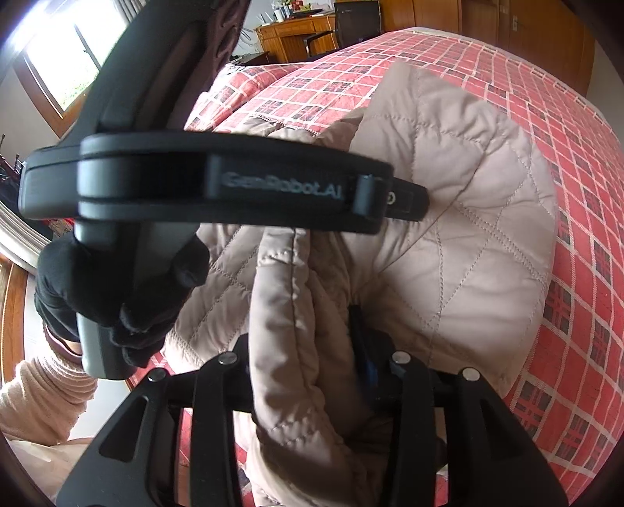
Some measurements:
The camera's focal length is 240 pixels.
Looking at this photo, what's the depth of the spot at 304,98? Answer in millimetres. Digits only. Answer: 339
Which one is closer up, the spot at 233,372 or the spot at 274,73? Answer: spot at 233,372
depth from camera for the spot at 254,76
Answer in millimetres. Digits only. Answer: 433
Find the depth of the spot at 232,274. Answer in millimetres. Digits only. Answer: 142
